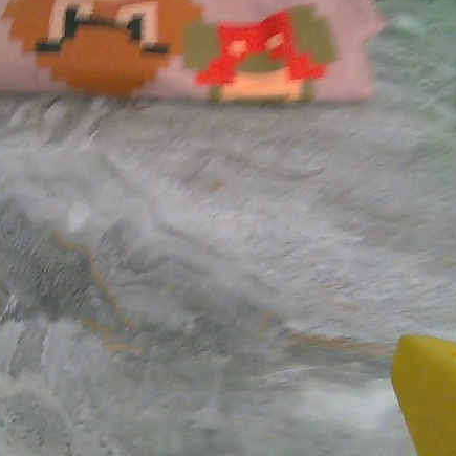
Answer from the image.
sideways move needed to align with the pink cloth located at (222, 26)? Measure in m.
0.020 m right
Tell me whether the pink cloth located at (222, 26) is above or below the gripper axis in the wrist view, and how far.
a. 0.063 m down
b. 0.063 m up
b.
